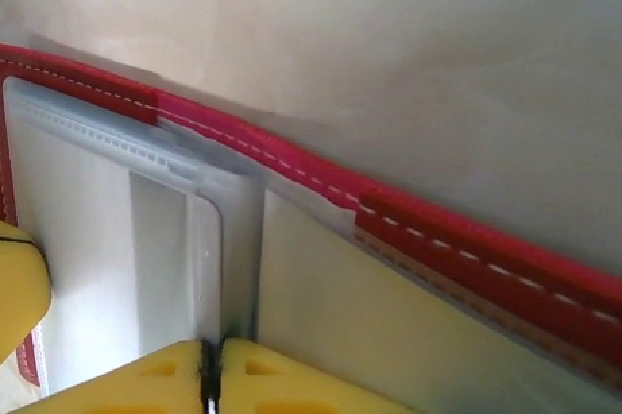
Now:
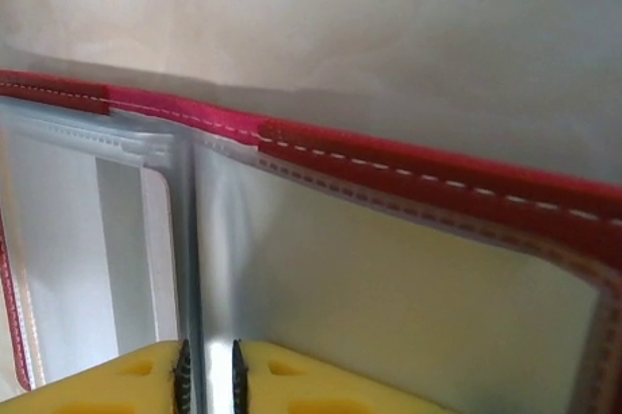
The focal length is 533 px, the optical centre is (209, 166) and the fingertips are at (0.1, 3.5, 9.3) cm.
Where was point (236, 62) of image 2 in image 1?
[303, 73]
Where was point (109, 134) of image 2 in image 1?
[155, 150]
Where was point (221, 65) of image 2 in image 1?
[283, 74]
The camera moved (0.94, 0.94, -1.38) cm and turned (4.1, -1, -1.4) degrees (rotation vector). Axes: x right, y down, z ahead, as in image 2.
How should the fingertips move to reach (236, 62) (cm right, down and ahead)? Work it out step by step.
Match in image 1: (303, 73)
Lens distortion: small
Corrected for the turn = (303, 73) rotated by (-4.1, 1, 1.4) degrees = (313, 114)
Disparity in x = 313 - 236 = 77 px
Pixels from centre = 313 - 209 = 104 px
Depth = (focal length * move right - pixels from centre * move ahead) / disparity = (533 * 0.94 - 104 * (-1.38)) / 77 = (501.02 - (-143.52)) / 77 = 644.54 / 77 = 8.4 cm
Right of the camera = (x - centre x) * depth / focal length = (236 - 209) * 8.4 / 533 = 0.4 cm
Down from the camera = (y - centre y) * depth / focal length = (62 - 166) * 8.4 / 533 = -1.6 cm
From the fingertips = (right, down, depth) - fingertips = (0.4, -1.6, 8.4) - (0.1, 3.5, 9.3) = (0.3, -5.1, -0.9) cm
Would the fingertips close on that exact spot? no
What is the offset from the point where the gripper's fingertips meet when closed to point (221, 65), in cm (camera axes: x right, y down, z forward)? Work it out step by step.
Match in image 1: (283, 74)
Lens distortion: small
Corrected for the turn = (283, 74) rotated by (-4.1, 1, 1.4) degrees = (294, 115)
Disparity in x = 294 - 221 = 73 px
Pixels from centre = 294 - 209 = 85 px
Depth = (focal length * move right - pixels from centre * move ahead) / disparity = (533 * 0.94 - 85 * (-1.38)) / 73 = (501.02 - (-117.3)) / 73 = 618.32 / 73 = 8.5 cm
Right of the camera = (x - centre x) * depth / focal length = (221 - 209) * 8.5 / 533 = 0.2 cm
Down from the camera = (y - centre y) * depth / focal length = (65 - 166) * 8.5 / 533 = -1.6 cm
From the fingertips = (right, down, depth) - fingertips = (0.2, -1.6, 8.5) - (0.1, 3.5, 9.3) = (0.1, -5.1, -0.8) cm
Would the fingertips close on that exact spot? no
